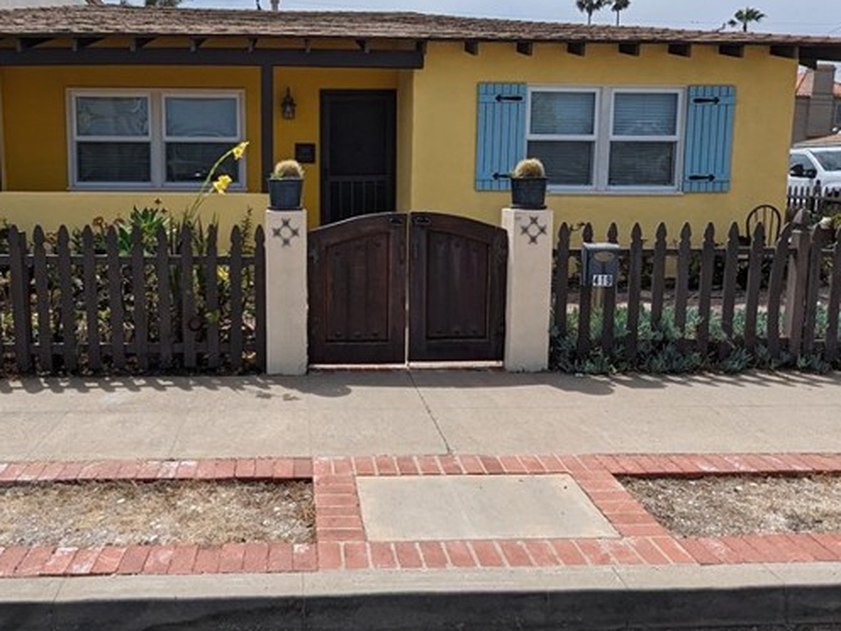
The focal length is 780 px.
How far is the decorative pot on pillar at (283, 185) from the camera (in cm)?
569.9
